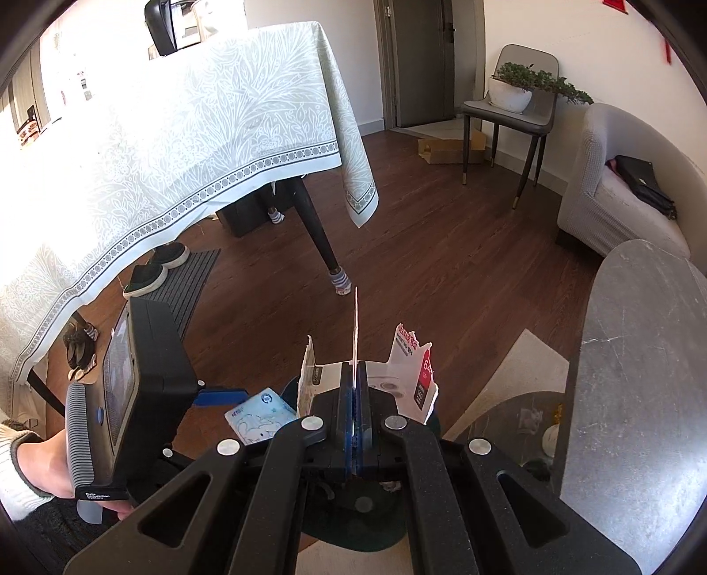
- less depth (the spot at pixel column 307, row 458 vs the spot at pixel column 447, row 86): the spot at pixel column 307, row 458
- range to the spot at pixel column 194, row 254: 107.1 centimeters
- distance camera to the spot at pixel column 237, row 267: 97.7 centimeters
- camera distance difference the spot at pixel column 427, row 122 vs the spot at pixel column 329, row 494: 160.4 centimeters
